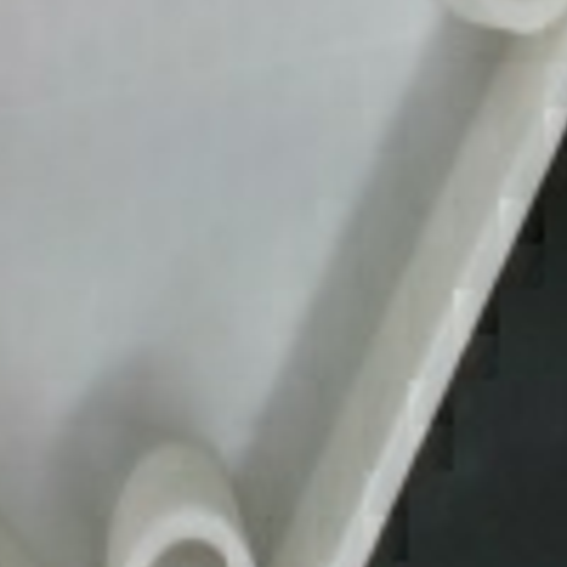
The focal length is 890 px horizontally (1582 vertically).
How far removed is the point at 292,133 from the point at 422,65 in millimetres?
34

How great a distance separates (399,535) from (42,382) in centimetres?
9.2

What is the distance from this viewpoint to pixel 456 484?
0.233 metres

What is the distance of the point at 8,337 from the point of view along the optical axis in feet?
0.666

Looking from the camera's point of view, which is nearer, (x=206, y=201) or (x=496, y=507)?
(x=206, y=201)

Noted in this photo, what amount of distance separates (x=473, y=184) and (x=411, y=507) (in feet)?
0.163

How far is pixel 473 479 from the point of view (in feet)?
0.769

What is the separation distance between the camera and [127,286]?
0.682ft

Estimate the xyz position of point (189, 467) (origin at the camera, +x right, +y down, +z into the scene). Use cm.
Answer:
(-2.2, 2.4, 21.1)

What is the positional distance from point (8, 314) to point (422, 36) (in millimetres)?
105

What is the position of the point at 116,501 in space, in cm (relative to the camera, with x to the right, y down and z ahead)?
(-4.0, 2.9, 21.3)

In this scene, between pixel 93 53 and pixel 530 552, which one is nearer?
pixel 93 53

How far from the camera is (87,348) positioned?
0.207 m

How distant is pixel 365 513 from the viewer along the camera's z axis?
8.10 inches

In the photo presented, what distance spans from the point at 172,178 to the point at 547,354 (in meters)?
0.100

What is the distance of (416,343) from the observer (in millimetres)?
208

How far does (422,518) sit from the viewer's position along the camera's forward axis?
23.2cm

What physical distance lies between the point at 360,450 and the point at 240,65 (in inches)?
2.28

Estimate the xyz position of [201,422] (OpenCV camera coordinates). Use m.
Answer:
(-0.020, 0.019, 0.216)

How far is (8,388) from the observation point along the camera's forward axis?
204 millimetres

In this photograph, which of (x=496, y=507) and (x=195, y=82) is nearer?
(x=195, y=82)
